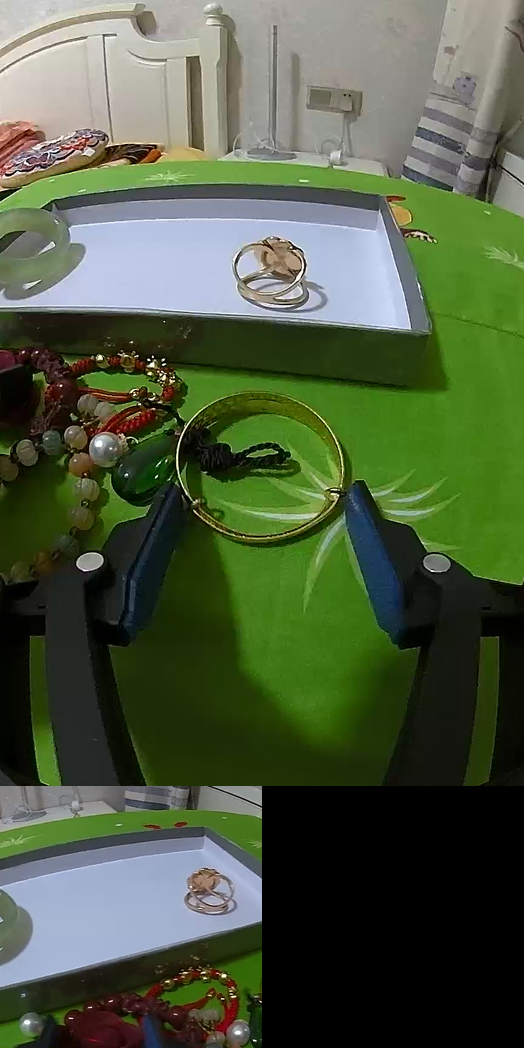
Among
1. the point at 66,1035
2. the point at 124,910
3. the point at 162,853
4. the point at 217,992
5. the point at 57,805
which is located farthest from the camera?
the point at 57,805

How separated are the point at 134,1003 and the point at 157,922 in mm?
84

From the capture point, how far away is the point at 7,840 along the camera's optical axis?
383 mm

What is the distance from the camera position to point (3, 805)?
1.072 m

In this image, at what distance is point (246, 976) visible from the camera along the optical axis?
0.166m

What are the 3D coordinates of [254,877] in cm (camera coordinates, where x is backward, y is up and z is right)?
(-25.2, 4.4, 12.7)

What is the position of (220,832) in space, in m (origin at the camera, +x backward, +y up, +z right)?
(-0.401, 0.140, 0.147)

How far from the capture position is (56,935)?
19.3cm

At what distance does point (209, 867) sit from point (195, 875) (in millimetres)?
78

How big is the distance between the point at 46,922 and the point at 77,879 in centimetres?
6.8

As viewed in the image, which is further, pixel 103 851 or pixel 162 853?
pixel 162 853

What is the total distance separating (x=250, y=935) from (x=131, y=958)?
8.7 centimetres

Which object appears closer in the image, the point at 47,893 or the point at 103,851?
the point at 47,893

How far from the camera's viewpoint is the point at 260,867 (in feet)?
0.791

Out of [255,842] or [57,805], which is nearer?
[255,842]

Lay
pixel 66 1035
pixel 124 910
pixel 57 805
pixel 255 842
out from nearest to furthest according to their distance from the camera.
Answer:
pixel 66 1035, pixel 124 910, pixel 255 842, pixel 57 805

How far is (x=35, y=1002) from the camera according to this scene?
132 mm

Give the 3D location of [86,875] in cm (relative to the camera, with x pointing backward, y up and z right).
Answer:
(-26.3, 4.3, -4.4)

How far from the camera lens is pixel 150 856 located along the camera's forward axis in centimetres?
30.1

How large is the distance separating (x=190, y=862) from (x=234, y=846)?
0.178ft

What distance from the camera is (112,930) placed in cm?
19.7

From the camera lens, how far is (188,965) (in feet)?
0.524

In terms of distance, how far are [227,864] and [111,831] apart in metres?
0.182
